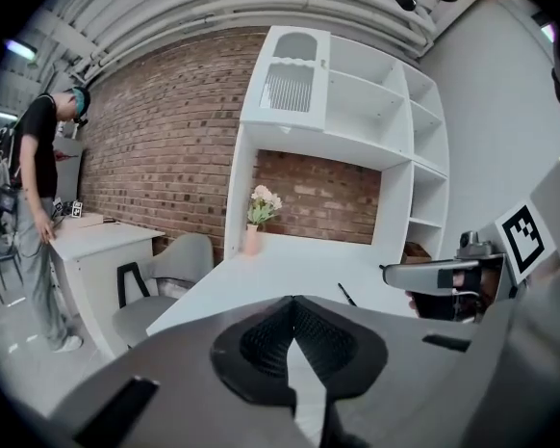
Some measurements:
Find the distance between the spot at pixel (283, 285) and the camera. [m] Seen from the camera, the spot at pixel (283, 285) lies at a depth of 0.397 m.
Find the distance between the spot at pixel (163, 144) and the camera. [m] Seen from the camera, the spot at pixel (163, 144) lies at a depth of 0.784 m.
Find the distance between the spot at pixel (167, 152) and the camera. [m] Seen from the camera, the spot at pixel (167, 152) lies at a depth of 0.790 m.
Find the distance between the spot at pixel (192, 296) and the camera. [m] Seen from the camera, the spot at pixel (192, 296) lies at a depth of 0.289 m.
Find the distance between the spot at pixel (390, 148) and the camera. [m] Seen from the camera, the spot at pixel (390, 148) lies at a depth of 0.451 m.
